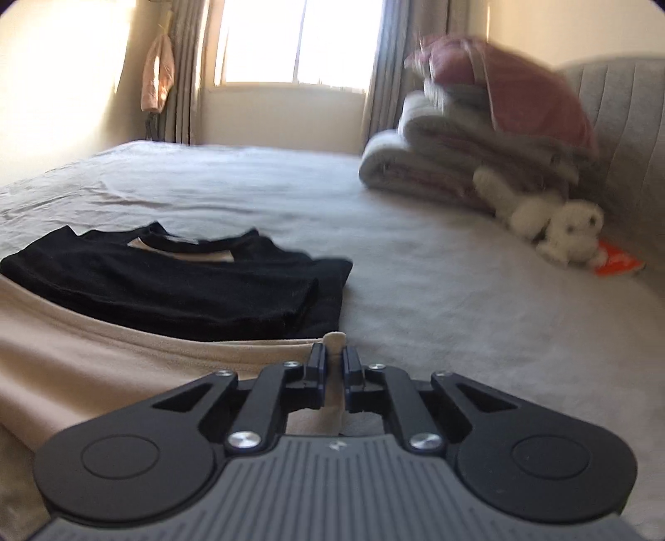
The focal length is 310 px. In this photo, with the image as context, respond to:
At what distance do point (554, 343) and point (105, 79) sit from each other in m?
2.827

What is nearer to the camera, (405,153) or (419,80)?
(405,153)

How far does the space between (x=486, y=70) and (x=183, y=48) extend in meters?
2.581

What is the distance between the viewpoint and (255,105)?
2.270 meters

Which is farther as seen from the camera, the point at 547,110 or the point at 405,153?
the point at 405,153

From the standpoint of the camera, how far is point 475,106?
1.880 feet

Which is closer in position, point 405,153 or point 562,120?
point 562,120

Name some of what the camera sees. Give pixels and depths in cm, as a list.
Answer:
- white plush toy (557,225): 47.6 cm

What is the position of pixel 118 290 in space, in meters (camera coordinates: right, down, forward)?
(-0.194, 0.013, 0.228)

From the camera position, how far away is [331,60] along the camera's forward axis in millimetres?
2174

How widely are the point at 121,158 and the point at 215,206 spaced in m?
1.002

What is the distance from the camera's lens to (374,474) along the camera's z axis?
4.7 centimetres

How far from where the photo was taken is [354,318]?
259 mm

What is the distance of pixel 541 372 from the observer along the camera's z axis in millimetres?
211

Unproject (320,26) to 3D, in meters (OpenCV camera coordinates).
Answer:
(-0.128, -2.129, 2.007)

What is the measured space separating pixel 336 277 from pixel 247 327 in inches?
4.31

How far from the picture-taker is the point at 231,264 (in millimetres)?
294

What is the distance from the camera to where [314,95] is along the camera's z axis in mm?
2235
